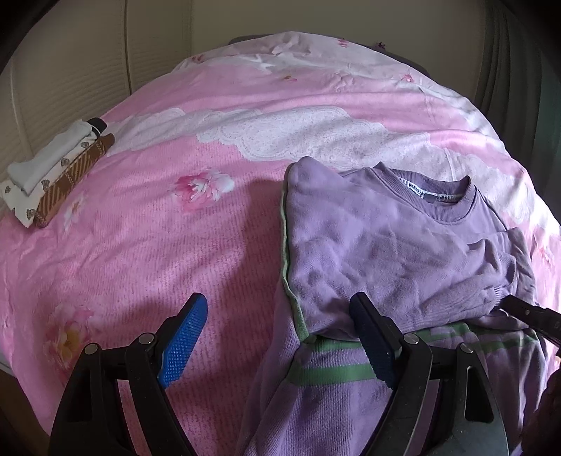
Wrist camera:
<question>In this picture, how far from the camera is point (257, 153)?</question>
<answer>26.0 cm.</answer>
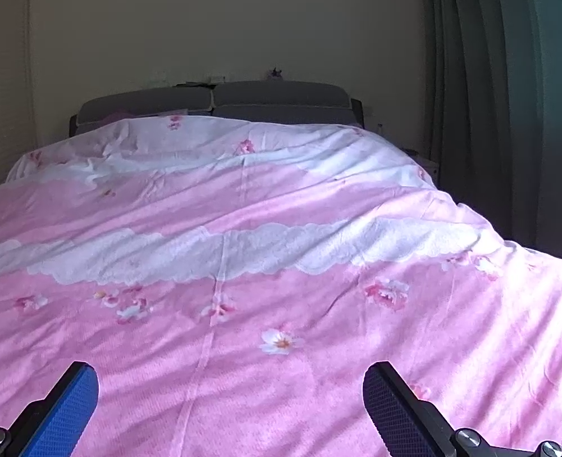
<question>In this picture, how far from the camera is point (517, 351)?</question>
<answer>38.9 cm.</answer>
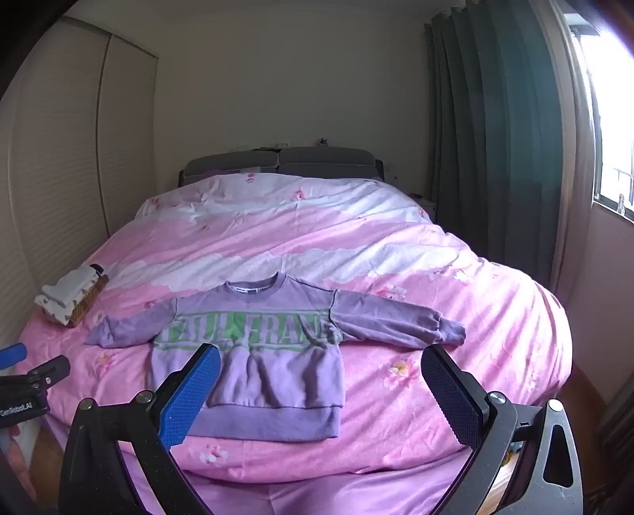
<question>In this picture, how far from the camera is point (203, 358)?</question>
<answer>9.4 cm.</answer>
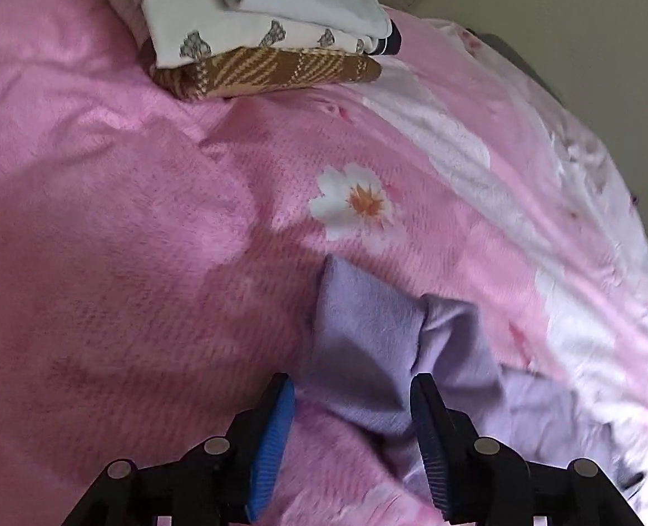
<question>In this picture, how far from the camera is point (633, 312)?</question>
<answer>44.6 cm.</answer>
